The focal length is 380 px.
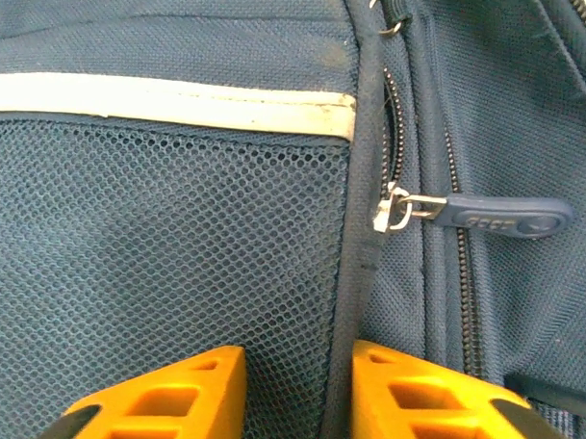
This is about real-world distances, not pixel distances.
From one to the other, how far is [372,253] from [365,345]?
0.070ft

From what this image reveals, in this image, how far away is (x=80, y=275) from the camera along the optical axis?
0.310 ft

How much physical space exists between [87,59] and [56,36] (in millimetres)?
14

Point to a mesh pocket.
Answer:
[158,243]

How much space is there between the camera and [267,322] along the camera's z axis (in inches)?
3.48

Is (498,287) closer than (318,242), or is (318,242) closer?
(318,242)

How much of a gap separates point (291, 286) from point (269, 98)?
4.5cm

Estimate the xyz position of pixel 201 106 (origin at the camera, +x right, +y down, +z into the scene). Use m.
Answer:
(-0.022, -0.027, 0.090)

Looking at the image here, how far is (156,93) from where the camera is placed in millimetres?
91

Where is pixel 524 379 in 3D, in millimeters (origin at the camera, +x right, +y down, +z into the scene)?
(71, 49, 114)

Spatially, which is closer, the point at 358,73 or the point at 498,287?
the point at 358,73

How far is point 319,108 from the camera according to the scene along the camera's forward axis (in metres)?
0.087

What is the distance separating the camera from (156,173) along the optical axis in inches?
3.62

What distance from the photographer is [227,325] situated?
91mm

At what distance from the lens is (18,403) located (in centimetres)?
9.3

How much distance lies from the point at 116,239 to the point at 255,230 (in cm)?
3.5

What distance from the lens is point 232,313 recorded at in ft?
0.297
